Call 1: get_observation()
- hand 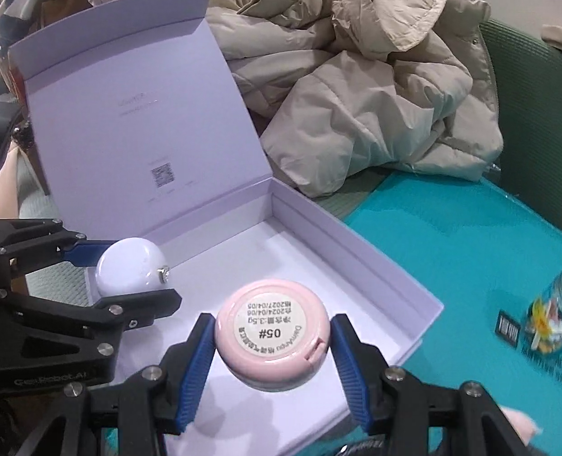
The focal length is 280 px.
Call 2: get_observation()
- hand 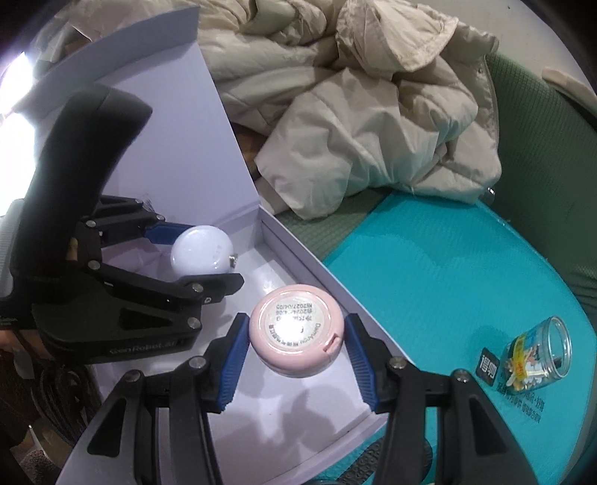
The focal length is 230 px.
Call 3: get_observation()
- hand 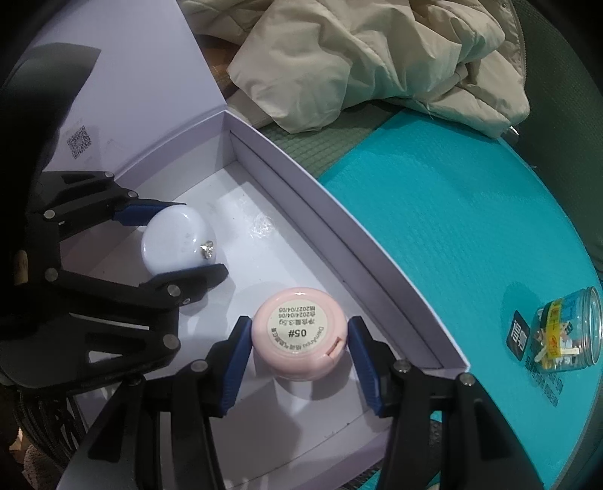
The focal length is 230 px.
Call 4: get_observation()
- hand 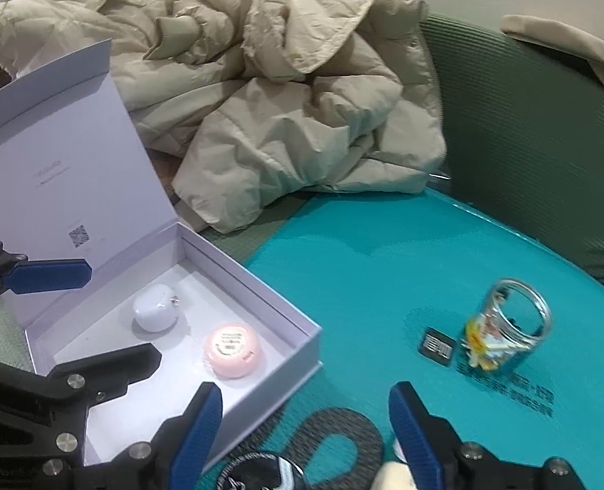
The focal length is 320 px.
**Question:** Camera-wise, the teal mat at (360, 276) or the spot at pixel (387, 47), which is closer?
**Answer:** Between the teal mat at (360, 276) and the spot at pixel (387, 47), the lens is nearest to the teal mat at (360, 276).

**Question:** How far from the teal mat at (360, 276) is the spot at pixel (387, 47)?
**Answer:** In the real scene, the spot at pixel (387, 47) and the teal mat at (360, 276) are separated by 38.0 centimetres, point to point.

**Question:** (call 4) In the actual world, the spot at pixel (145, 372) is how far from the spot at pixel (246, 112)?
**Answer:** The estimated distance from the spot at pixel (246, 112) to the spot at pixel (145, 372) is 34.7 centimetres.

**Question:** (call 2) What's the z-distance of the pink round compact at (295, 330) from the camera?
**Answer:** Relative to the camera, the pink round compact at (295, 330) sits at a depth of 9.2 centimetres.

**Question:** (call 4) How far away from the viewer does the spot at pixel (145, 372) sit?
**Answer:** The z-distance from the camera to the spot at pixel (145, 372) is 12.3 centimetres.

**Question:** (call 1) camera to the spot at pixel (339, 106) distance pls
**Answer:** Looking through the camera, the spot at pixel (339, 106) is about 31.5 centimetres away.

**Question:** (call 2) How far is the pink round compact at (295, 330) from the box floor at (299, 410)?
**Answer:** The 3D distance between the pink round compact at (295, 330) and the box floor at (299, 410) comes to 11.8 centimetres.

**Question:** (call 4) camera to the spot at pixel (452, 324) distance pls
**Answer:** By my estimate, the spot at pixel (452, 324) is 32.2 centimetres from the camera.

